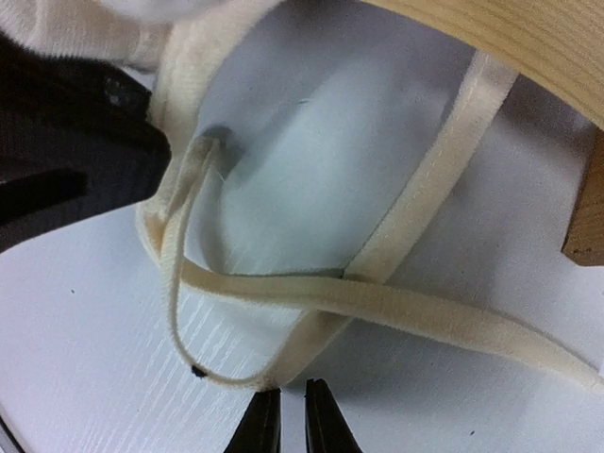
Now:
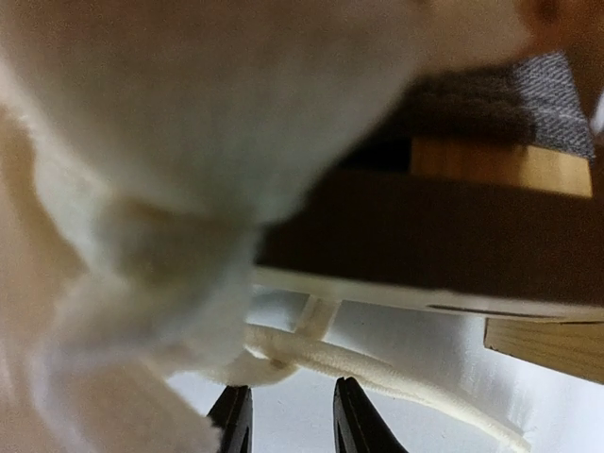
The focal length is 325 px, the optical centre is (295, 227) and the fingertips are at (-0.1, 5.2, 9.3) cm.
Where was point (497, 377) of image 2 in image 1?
[583, 307]
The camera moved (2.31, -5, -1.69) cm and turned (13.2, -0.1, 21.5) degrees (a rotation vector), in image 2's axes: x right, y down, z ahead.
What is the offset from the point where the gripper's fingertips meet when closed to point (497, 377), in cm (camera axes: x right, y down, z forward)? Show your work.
Same point in image 1: (583, 307)
Lens distortion: too large to triangulate
Depth ≈ 9.6 cm
Right of the camera ≈ 7.6 cm
Down from the camera ≈ 5.6 cm
From the fingertips = (right, down, depth) − fingertips = (7.6, 5.6, 9.6) − (-0.1, 5.2, 9.3) = (7.7, 0.4, 0.3) cm
Would the fingertips close on that exact spot? no
